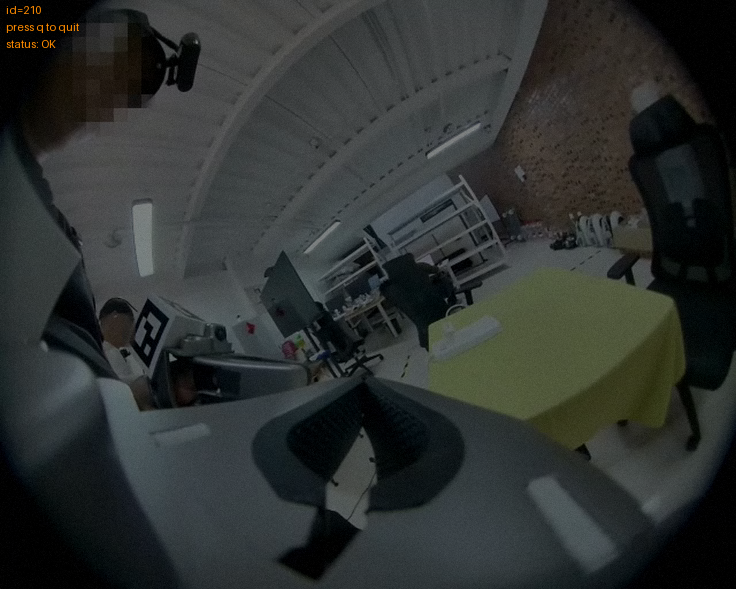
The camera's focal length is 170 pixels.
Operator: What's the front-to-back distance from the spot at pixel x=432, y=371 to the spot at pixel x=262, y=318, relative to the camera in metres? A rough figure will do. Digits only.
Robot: 2.4
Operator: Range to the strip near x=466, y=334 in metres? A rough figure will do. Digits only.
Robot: 0.5
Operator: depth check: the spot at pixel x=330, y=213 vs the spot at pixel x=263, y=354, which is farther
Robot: spot at pixel x=330, y=213
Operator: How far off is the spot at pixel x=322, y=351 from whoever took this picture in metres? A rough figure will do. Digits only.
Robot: 2.0
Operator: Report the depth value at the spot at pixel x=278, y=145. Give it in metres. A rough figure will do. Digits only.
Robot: 1.5
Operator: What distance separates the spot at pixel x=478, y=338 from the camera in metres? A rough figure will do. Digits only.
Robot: 0.4
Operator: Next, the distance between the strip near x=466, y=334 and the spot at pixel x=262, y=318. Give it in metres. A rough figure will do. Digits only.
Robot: 3.2
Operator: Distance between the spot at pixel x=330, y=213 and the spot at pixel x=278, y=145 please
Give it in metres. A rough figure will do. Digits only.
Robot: 2.2
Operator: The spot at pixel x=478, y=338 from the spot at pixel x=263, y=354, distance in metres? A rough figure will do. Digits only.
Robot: 2.7
